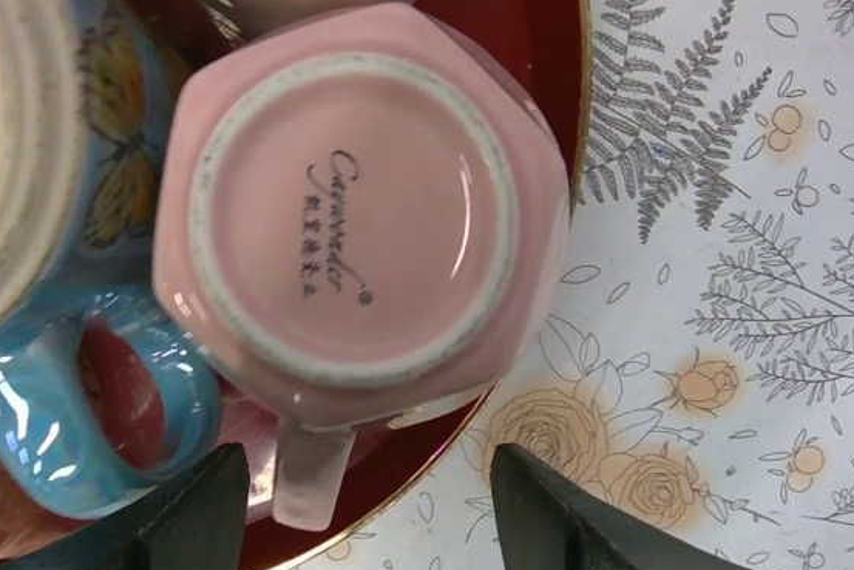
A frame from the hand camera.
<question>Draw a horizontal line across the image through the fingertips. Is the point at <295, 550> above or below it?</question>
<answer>below</answer>
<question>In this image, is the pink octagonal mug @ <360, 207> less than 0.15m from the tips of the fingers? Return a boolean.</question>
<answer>true</answer>
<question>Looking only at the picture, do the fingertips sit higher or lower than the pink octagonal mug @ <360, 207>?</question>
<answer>lower</answer>
